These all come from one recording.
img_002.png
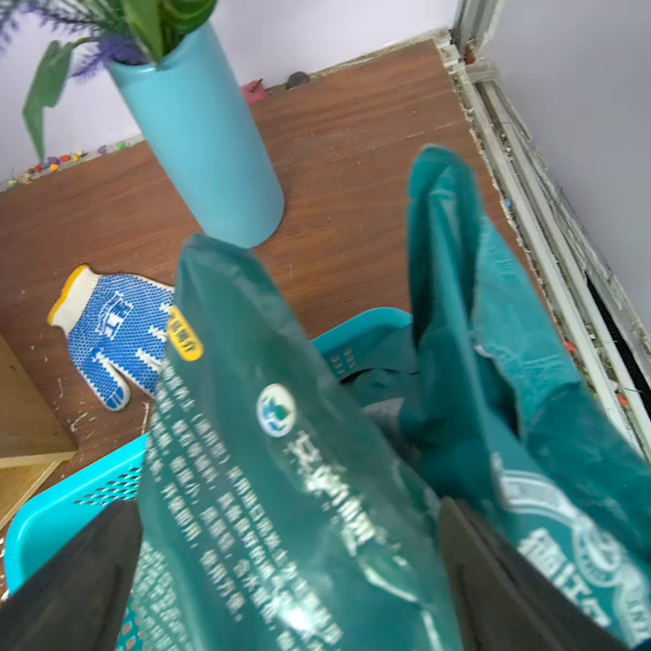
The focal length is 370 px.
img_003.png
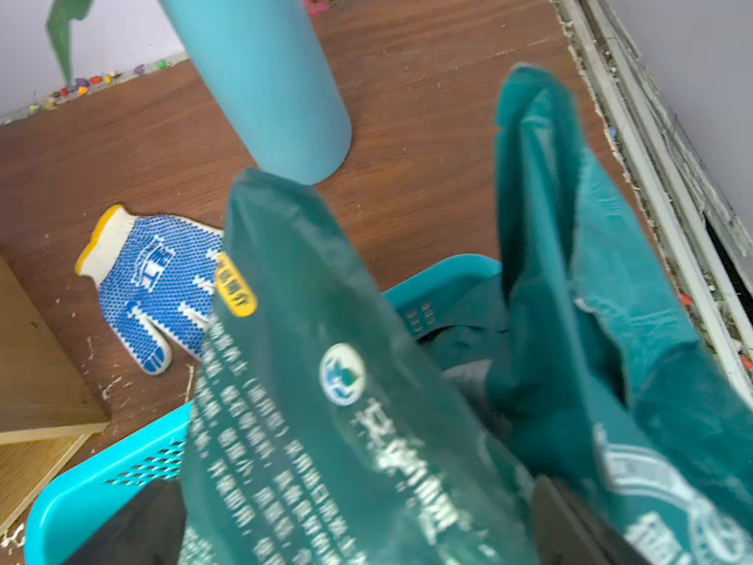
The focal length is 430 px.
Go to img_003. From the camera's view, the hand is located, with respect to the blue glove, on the right.
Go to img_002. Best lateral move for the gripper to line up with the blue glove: left.
